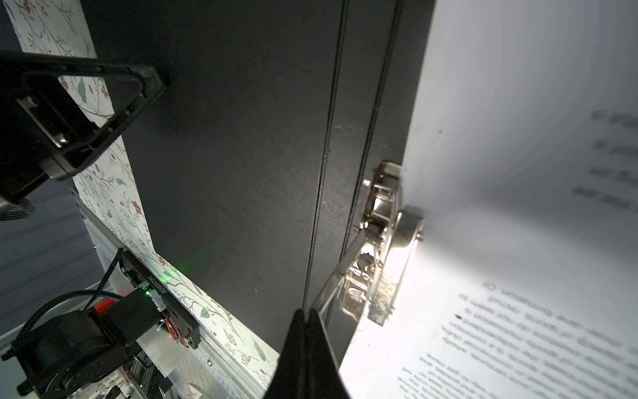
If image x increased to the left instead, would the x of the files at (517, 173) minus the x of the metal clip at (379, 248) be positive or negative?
Negative.
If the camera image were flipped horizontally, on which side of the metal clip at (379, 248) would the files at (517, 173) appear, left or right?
Left.
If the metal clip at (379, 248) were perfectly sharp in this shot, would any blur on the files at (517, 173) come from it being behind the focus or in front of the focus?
In front of the focus.
